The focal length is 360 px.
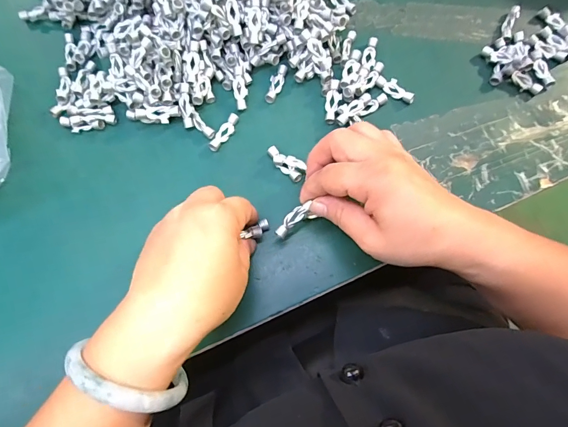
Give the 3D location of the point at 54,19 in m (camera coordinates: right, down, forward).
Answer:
(-0.226, -0.191, 0.351)

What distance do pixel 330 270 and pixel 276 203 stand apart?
0.235ft

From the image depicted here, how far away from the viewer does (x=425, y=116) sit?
32.3cm

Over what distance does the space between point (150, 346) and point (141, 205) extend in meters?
0.15

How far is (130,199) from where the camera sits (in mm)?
309

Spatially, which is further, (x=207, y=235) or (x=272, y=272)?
(x=272, y=272)

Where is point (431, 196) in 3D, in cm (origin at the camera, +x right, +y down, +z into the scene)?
(9.2, -1.0, 22.4)

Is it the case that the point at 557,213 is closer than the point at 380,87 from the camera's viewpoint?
No

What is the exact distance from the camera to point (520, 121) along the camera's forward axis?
322mm

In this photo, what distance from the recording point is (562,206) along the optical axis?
3.500ft

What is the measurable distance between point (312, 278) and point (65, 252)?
0.674 feet

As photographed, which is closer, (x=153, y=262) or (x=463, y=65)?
(x=153, y=262)

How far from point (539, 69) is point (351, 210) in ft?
0.79

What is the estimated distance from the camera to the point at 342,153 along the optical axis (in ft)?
0.82

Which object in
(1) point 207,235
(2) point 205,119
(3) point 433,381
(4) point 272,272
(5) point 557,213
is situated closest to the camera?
(3) point 433,381

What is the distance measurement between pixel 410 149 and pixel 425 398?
8.53 inches

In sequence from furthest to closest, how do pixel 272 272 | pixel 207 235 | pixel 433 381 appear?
1. pixel 272 272
2. pixel 207 235
3. pixel 433 381

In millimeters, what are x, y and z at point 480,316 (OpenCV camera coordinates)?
(157, 82, 286)

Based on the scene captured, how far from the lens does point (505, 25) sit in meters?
0.34

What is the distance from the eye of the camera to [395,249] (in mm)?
226

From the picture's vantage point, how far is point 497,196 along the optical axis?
0.999 ft

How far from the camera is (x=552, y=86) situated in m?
0.32

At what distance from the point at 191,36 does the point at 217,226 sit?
19.8 centimetres
